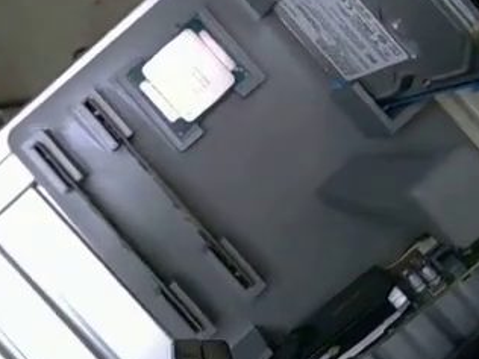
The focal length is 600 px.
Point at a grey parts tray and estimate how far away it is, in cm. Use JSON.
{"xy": [208, 217], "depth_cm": 34.4}
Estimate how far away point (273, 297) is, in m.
0.343
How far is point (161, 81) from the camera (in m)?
0.334
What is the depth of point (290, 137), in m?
0.348
